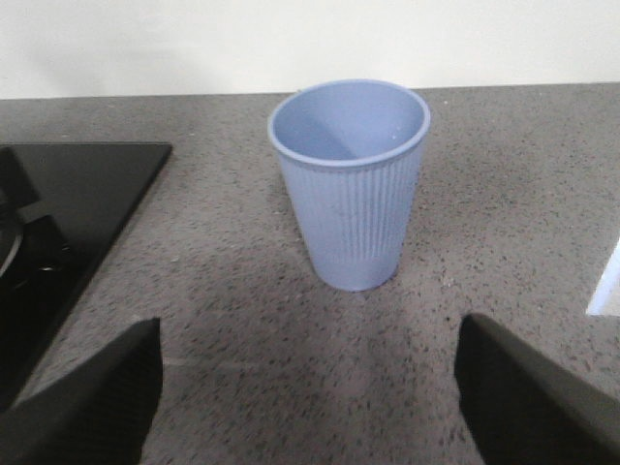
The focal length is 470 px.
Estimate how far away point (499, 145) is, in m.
0.39
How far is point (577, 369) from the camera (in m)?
0.24
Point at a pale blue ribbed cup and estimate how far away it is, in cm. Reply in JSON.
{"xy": [347, 138], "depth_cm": 28.2}
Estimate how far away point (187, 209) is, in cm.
36.9
